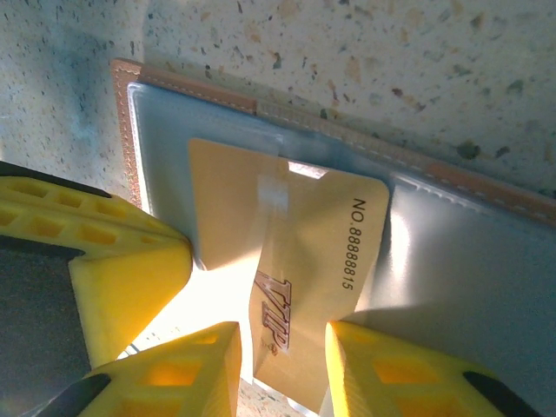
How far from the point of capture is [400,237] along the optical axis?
2.80 inches

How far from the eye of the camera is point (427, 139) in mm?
66

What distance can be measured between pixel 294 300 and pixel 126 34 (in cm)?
9.9

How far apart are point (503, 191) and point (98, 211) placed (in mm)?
113

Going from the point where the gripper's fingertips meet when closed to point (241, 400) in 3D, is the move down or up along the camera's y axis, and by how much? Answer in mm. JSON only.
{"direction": "down", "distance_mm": 55}

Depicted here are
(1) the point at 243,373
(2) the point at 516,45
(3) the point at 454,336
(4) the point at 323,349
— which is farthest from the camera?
(1) the point at 243,373

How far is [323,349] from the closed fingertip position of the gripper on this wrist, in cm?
1.3

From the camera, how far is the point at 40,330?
8.1 centimetres

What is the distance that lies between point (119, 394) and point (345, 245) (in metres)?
0.053

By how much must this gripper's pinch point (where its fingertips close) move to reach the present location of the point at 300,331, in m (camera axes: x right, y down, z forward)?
(0.005, 0.001, 0.007)

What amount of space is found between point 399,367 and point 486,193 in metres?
0.039

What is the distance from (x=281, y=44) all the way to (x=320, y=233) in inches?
1.75

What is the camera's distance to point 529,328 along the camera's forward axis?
0.063 m

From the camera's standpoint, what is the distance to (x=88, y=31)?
0.121m

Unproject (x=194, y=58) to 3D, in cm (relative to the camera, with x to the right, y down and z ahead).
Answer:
(-2.4, -4.3, 9.5)

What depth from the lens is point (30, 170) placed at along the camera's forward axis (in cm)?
11.2

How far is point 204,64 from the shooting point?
0.094 m

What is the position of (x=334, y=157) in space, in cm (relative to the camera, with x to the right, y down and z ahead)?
(1.2, -1.2, 7.3)

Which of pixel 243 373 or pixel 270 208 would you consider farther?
pixel 243 373

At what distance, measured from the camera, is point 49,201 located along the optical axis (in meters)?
0.100

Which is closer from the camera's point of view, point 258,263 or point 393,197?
point 393,197

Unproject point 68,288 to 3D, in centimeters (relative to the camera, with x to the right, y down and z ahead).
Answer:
(-5.0, 1.8, 8.0)

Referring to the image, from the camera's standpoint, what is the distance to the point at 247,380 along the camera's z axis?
147 mm

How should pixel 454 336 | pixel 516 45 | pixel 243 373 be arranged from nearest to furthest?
pixel 516 45
pixel 454 336
pixel 243 373

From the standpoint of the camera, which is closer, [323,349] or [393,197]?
[393,197]

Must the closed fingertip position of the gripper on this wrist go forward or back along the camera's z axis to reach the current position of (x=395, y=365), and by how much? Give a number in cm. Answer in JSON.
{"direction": "back", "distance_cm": 2.3}

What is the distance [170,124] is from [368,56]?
0.196ft
